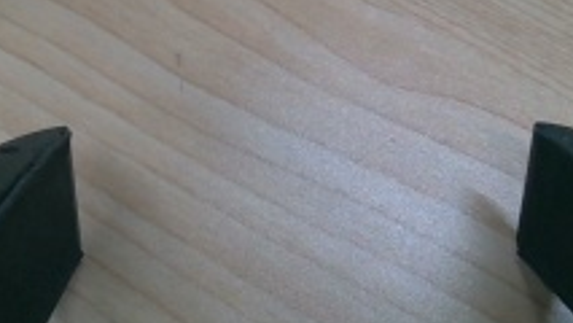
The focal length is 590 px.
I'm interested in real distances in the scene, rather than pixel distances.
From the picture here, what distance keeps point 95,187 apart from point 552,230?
7.6 centimetres

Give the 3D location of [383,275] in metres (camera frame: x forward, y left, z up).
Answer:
(0.104, -0.017, -0.020)

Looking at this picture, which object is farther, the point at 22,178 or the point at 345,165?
the point at 345,165

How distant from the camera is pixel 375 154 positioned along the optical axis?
114mm

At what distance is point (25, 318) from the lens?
0.072 metres

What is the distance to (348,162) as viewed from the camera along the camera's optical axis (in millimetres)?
113

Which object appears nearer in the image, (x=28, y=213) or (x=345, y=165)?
(x=28, y=213)

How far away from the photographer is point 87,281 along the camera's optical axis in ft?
0.329

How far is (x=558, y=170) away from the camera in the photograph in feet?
0.271

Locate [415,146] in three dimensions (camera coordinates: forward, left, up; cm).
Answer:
(11.5, -2.5, 0.3)

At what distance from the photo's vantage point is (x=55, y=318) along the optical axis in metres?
0.098

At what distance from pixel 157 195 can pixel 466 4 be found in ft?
0.260

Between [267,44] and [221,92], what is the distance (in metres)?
0.015

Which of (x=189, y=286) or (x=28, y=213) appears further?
(x=189, y=286)

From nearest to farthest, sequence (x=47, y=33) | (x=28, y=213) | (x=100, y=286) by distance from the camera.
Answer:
(x=28, y=213) < (x=100, y=286) < (x=47, y=33)

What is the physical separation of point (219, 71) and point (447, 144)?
48 millimetres

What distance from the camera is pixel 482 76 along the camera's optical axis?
123 millimetres

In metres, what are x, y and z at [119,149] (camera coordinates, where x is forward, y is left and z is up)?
(0.110, 0.032, 0.002)

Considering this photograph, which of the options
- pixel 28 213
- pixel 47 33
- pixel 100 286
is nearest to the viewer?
pixel 28 213

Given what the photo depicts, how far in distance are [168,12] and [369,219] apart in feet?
0.201

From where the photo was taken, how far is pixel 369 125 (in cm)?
11.6

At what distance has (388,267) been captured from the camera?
105mm
